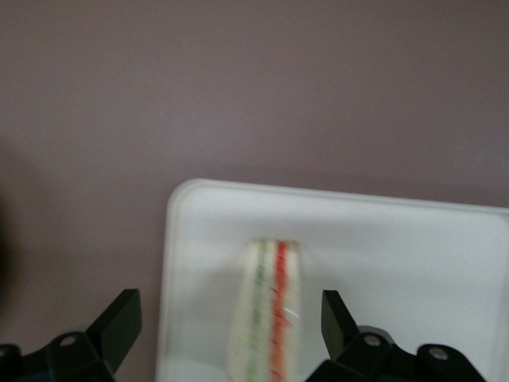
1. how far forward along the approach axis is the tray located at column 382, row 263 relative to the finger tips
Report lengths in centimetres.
15.6 centimetres
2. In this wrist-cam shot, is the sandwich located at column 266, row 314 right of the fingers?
yes
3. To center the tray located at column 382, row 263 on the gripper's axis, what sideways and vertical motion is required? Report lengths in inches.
right 5.7 inches, down 1.8 inches
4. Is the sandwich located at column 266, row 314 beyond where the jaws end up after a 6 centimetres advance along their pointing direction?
yes
